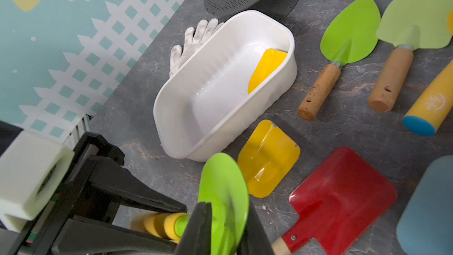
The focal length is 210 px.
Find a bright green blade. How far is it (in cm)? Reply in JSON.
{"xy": [348, 43], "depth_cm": 30.0}
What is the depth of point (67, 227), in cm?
14.0
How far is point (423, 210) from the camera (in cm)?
18.4
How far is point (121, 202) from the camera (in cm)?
17.5
